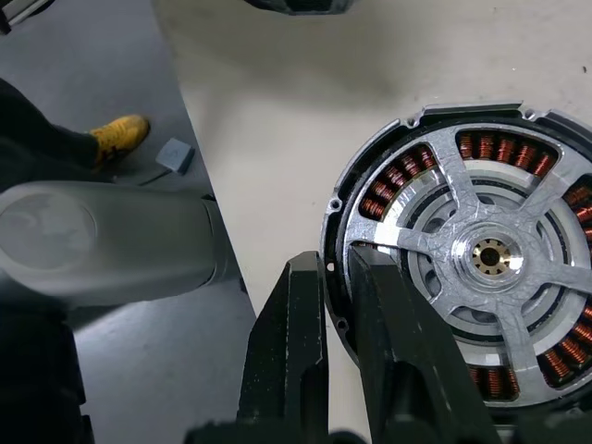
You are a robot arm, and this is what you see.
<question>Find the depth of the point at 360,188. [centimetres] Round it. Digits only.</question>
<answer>10</answer>
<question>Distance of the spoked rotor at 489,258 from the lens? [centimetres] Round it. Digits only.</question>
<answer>9</answer>
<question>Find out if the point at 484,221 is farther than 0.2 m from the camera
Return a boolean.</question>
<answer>False</answer>
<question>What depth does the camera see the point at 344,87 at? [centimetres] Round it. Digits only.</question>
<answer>15</answer>
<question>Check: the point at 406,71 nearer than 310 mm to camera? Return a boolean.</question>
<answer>True</answer>
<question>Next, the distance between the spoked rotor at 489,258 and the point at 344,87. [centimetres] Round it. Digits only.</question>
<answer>9</answer>
